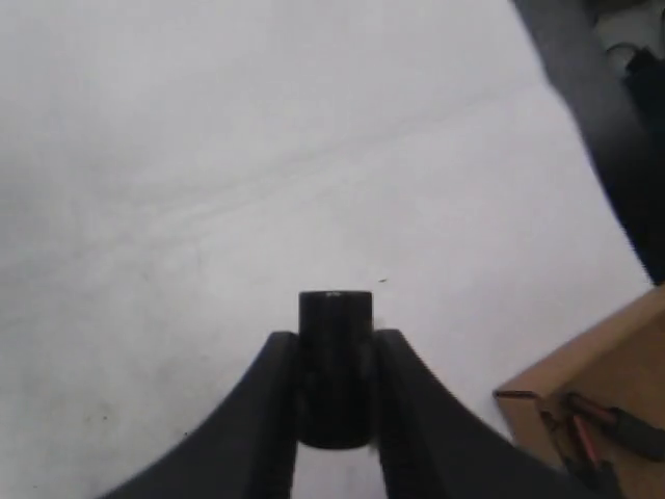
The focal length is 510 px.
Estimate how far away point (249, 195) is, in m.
0.333
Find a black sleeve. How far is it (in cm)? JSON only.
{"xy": [335, 312], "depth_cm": 10.9}
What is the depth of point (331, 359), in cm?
10.7
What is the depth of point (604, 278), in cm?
39.3
